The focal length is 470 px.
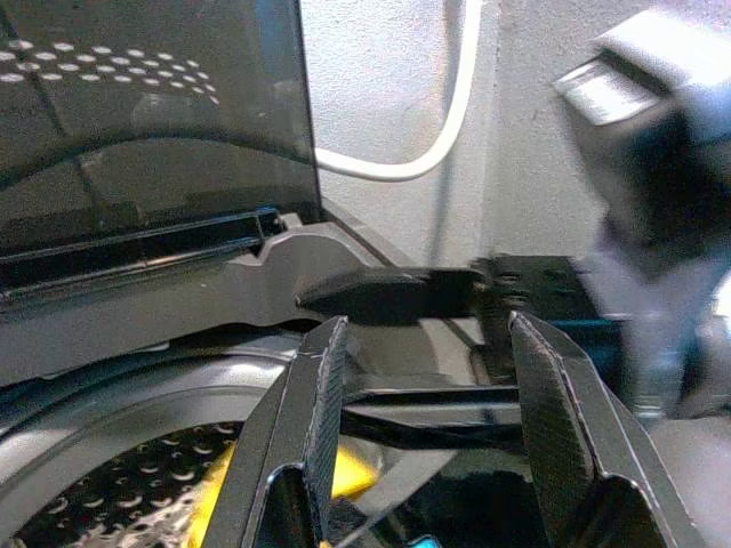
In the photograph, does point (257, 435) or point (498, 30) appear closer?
point (257, 435)

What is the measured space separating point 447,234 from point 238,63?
50.3cm

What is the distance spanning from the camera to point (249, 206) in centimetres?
43.7

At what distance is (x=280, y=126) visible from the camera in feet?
1.369

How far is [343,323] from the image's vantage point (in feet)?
0.347

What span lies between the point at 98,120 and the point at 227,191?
0.113 m

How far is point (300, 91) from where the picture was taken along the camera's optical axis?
0.411m

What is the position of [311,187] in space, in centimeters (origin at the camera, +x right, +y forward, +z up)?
(-5.4, 45.2, 8.2)

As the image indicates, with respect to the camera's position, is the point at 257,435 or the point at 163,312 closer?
the point at 257,435

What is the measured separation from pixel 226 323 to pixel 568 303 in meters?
0.376

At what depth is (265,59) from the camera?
0.388m

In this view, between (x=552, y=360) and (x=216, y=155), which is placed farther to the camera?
(x=216, y=155)

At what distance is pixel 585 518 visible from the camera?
0.230 feet

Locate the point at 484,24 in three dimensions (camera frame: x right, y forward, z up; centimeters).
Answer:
(17.5, 68.2, 36.7)

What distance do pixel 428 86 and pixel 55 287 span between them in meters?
0.543

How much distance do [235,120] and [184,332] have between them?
0.198 meters

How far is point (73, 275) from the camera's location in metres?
0.368

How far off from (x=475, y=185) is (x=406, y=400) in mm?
712

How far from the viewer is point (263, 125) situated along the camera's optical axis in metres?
0.411

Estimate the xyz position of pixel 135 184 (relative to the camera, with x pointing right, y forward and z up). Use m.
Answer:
(-0.193, 0.385, 0.073)

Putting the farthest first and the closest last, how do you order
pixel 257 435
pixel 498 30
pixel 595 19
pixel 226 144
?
1. pixel 498 30
2. pixel 595 19
3. pixel 226 144
4. pixel 257 435

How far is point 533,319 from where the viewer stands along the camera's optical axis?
0.105 m

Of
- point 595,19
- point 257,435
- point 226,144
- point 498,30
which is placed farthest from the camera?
point 498,30
